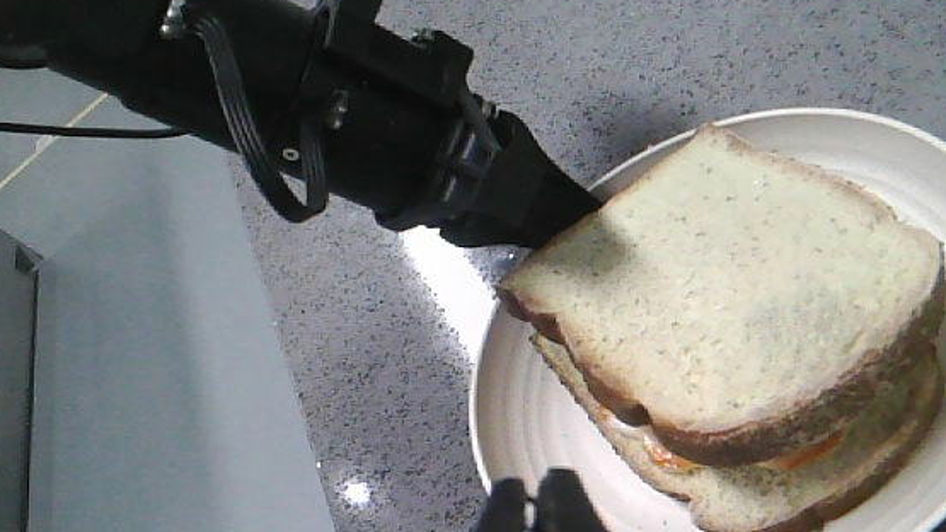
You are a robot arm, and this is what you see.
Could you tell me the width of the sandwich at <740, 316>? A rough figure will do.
~5 inches
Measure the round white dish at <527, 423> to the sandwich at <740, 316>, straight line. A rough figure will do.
~4 inches
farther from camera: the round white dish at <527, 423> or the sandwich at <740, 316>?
the round white dish
